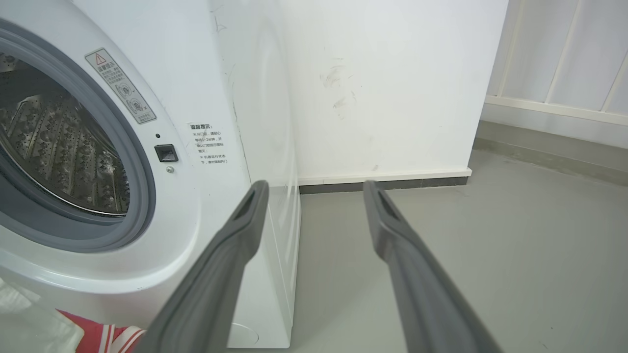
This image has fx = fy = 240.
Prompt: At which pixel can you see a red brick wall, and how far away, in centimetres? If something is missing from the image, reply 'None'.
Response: None

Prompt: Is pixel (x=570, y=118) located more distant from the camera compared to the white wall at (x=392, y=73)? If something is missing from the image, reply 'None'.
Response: Yes.

